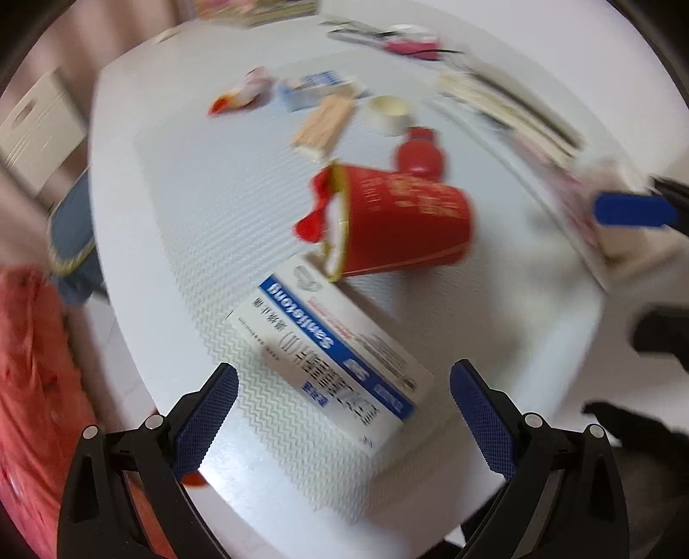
The range from the camera to the red paper cup at x=396, y=224 is 5 in.
Point x=516, y=196 and the red paper cup at x=396, y=224 are 7 in apart.
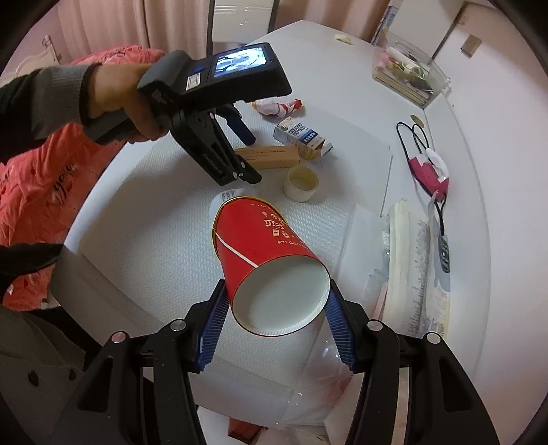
The range from the camera to point x=307, y=305 is 4 in.
Point x=300, y=188 and the red cup at x=265, y=257 are 8 in apart.
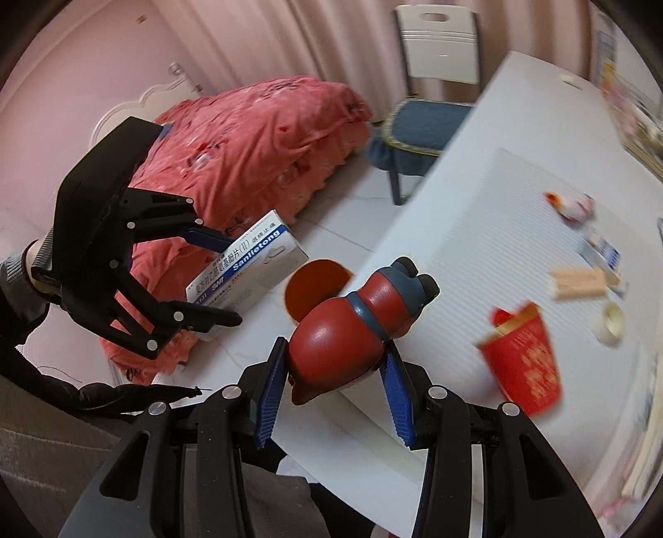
The range from the camera to the orange bin at x=319, y=289 is 37 in.
The red paper cup at x=522, y=356 and the orange bin at x=319, y=289 are 32 in apart.
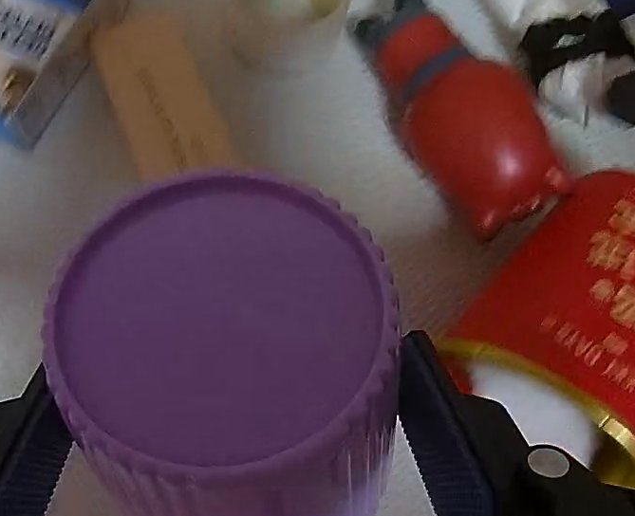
The range from the camera to the cream tape roll at x=289, y=6 is 7 in.
The tipped red paper cup at x=592, y=309 and point x=346, y=342 are 3 in apart.
